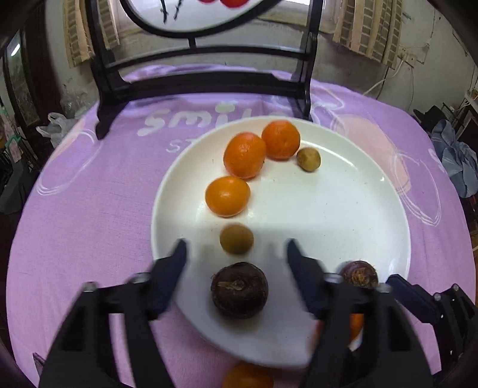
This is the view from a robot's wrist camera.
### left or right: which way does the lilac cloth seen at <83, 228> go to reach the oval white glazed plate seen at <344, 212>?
right

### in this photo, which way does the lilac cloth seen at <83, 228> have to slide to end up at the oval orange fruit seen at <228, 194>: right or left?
right

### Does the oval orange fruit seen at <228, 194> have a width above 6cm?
nope

